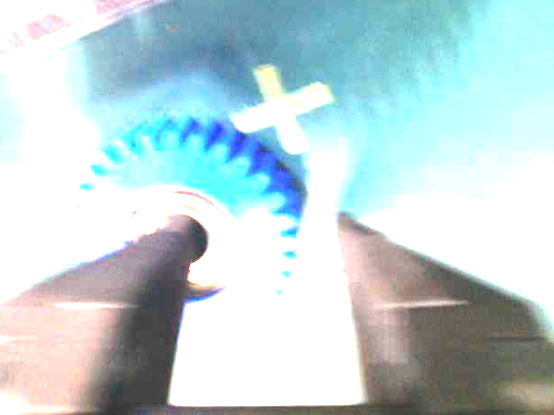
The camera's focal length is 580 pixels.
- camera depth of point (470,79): 15.5 centimeters
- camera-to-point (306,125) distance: 16.2 centimeters
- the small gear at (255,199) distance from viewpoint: 15.1 centimeters
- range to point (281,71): 15.7 centimeters
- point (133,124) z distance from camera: 16.5 centimeters
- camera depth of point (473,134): 16.1 centimeters
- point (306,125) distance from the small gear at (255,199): 2.7 centimeters
